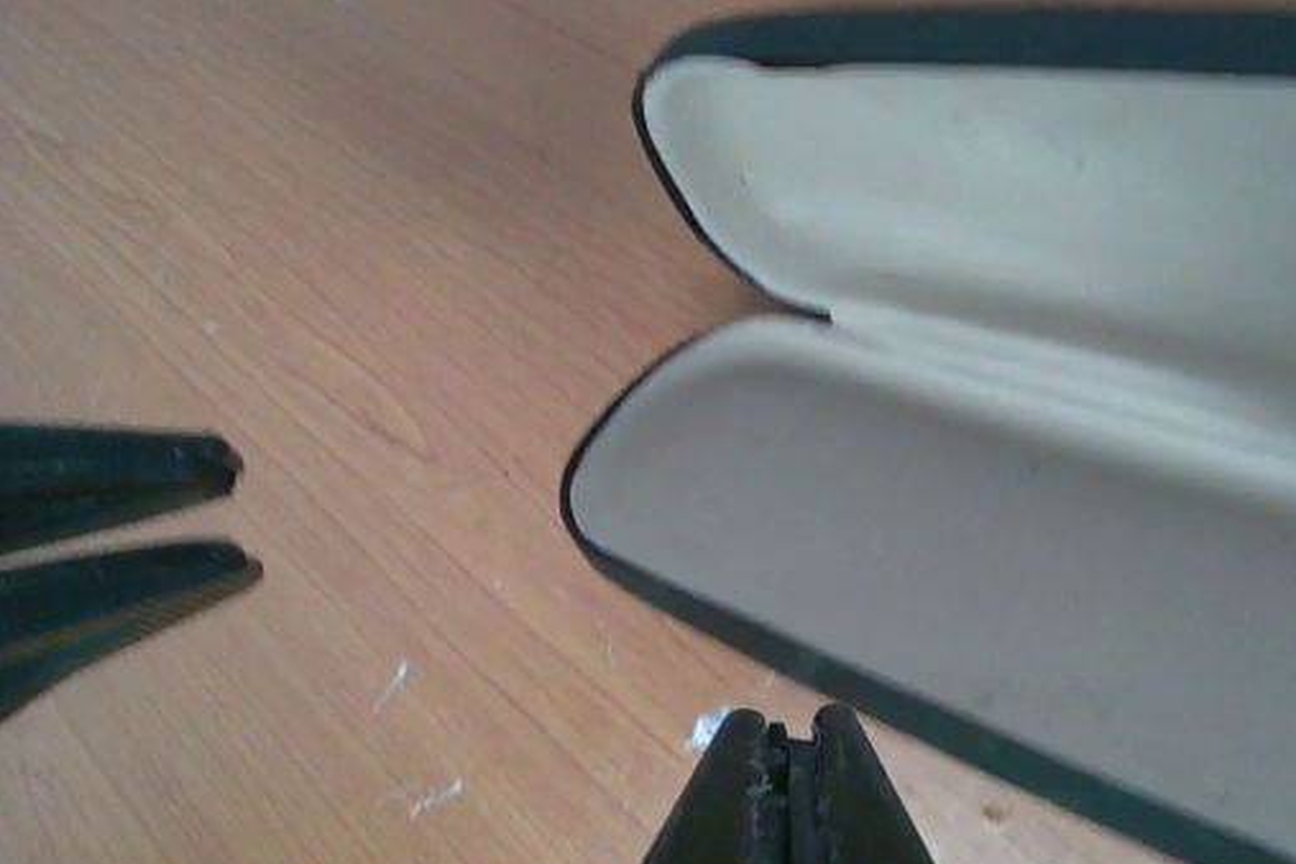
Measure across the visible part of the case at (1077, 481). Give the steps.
Actual size ≈ 9.1 cm
Edges: (1077, 11), (1077, 811)
Apparent size = 811 - 11 = 800 px
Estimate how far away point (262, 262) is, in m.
0.286
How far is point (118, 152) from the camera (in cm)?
33.4
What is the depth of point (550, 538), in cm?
22.2
